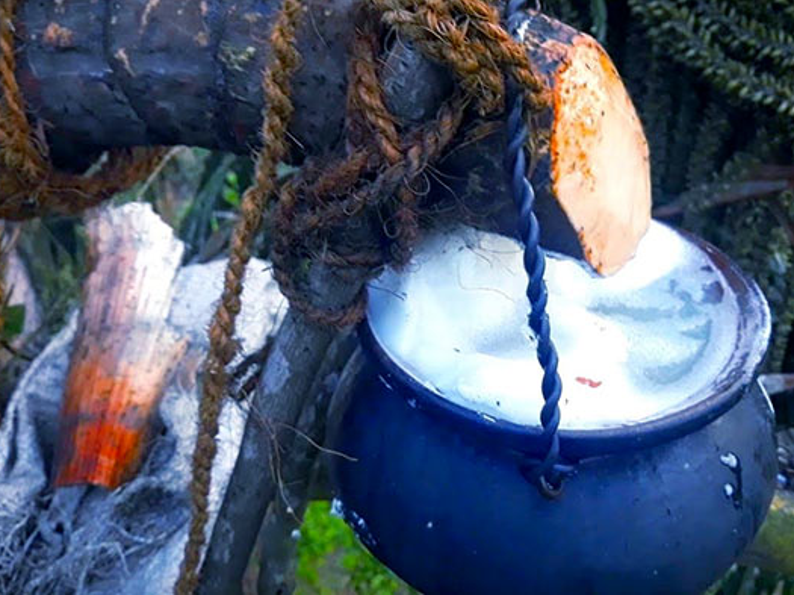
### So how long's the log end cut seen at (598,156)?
101 mm

